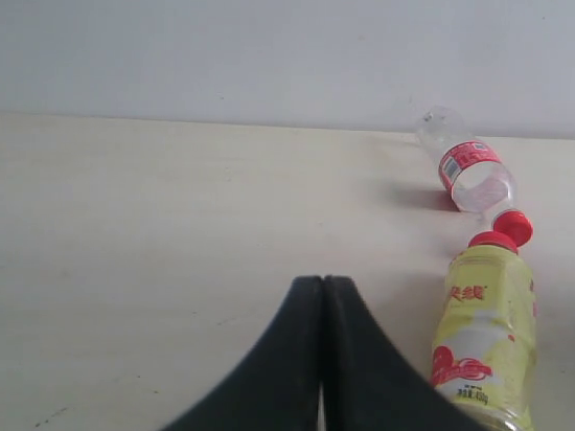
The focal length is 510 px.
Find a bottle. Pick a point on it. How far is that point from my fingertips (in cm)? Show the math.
Where the fingertips would meet: pixel (329, 314), depth ≈ 12.0 cm
Bottle: pixel (485, 334), depth ≈ 31.1 cm
Ahead = object depth − fingertip depth = 31.1 − 12.0 = 19.1 cm
Right of the fingertips ≈ 9.6 cm
Down from the fingertips ≈ 6.2 cm
Total distance = √(ahead² + right² + down²) = √(19.1² + 9.6² + 6.2²) = 22.3 cm
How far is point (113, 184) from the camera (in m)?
0.53
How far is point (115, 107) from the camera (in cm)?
65.6
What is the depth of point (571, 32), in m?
0.68
